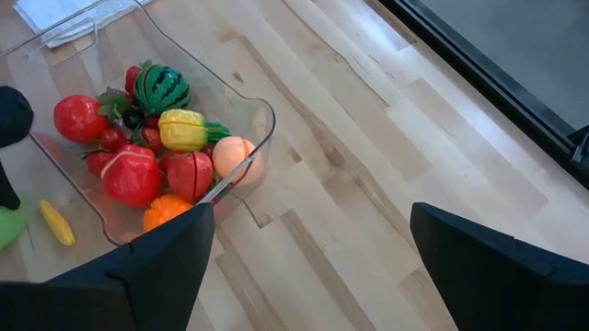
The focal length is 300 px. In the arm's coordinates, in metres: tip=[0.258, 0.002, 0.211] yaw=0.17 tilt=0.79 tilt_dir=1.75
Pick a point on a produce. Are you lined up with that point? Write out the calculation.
Produce: pixel (78, 120)
Where the gripper would land if lowered vertically: (304, 272)
Offset right in the image ≈ -0.246 m
Offset up in the image ≈ 0.149 m
Image right, in the arm's axes = (cos(yaw), sin(yaw)) = (cos(0.17), sin(0.17)) = (0.986, 0.169)
Image up, in the arm's axes = (-sin(yaw), cos(yaw)) = (-0.169, 0.986)
Move = offset right · image right + offset up · image up = -0.246 · (0.986, 0.169) + 0.149 · (-0.169, 0.986) = (-0.268, 0.105) m
New position = tip + move = (0.258, 0.002) + (-0.268, 0.105) = (-0.010, 0.107) m
Length of the move = √((-0.268)² + 0.105²) = 0.288 m
Lined up (within 0.02 m)? 0.288 ≥ 0.02, so no
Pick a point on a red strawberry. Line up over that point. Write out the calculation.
Red strawberry: pixel (97, 159)
Where the gripper would land if lowered vertically: (304, 272)
Offset right in the image ≈ -0.226 m
Offset up in the image ≈ 0.111 m
Image right, in the arm's axes = (cos(yaw), sin(yaw)) = (cos(0.17), sin(0.17)) = (0.986, 0.169)
Image up, in the arm's axes = (-sin(yaw), cos(yaw)) = (-0.169, 0.986)
Move = offset right · image right + offset up · image up = -0.226 · (0.986, 0.169) + 0.111 · (-0.169, 0.986) = (-0.242, 0.071) m
New position = tip + move = (0.258, 0.002) + (-0.242, 0.071) = (0.016, 0.073) m
Length of the move = √((-0.242)² + 0.071²) = 0.252 m
Lined up before the move (within 0.02 m)? 0.252 ≥ 0.02, so no
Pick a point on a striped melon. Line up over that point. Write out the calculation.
Striped melon: pixel (162, 87)
Where the gripper would land if lowered vertically: (304, 272)
Offset right in the image ≈ -0.157 m
Offset up in the image ≈ 0.186 m
Image right, in the arm's axes = (cos(yaw), sin(yaw)) = (cos(0.17), sin(0.17)) = (0.986, 0.169)
Image up, in the arm's axes = (-sin(yaw), cos(yaw)) = (-0.169, 0.986)
Move = offset right · image right + offset up · image up = -0.157 · (0.986, 0.169) + 0.186 · (-0.169, 0.986) = (-0.186, 0.157) m
New position = tip + move = (0.258, 0.002) + (-0.186, 0.157) = (0.072, 0.159) m
Length of the move = √((-0.186)² + 0.157²) = 0.243 m
Lined up before the move (within 0.02 m)? 0.243 ≥ 0.02, so no
